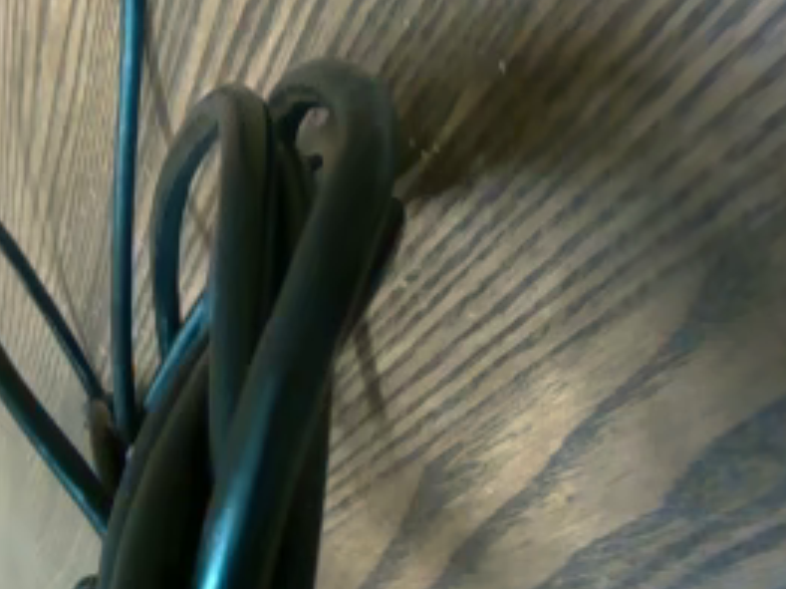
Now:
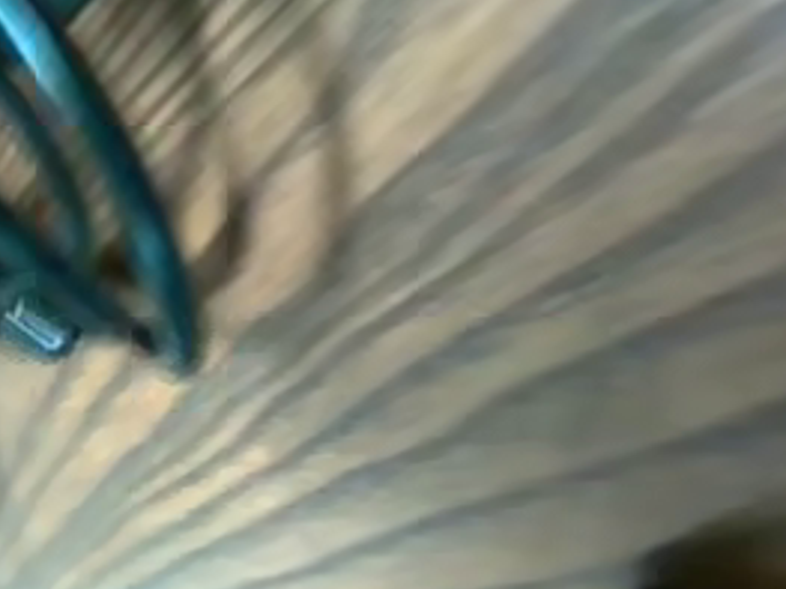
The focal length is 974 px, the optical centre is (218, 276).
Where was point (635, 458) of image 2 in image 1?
out of view
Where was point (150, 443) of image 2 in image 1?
out of view
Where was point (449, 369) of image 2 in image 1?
out of view
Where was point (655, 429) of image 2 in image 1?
out of view
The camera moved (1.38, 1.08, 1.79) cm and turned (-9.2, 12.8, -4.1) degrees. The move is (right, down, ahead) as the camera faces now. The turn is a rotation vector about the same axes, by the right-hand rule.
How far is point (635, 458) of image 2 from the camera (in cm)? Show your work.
Same point in image 1: out of view, so can't triangulate
Depth by eye ≈ 8.9 cm
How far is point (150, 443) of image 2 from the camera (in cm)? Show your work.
Same point in image 1: out of view, so can't triangulate
Depth by eye ≈ 17.1 cm
